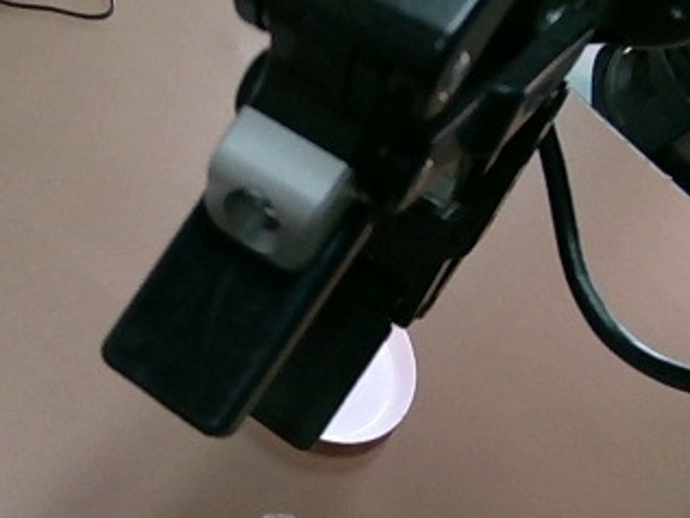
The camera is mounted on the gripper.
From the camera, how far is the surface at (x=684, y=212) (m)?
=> 1.277 m
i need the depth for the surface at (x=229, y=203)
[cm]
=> 16.2 cm
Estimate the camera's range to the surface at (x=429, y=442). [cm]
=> 79.2 cm
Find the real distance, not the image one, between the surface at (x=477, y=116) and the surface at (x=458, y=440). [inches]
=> 26.4 in
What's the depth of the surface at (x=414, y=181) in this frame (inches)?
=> 6.4 in
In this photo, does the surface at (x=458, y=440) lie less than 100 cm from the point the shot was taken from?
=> Yes
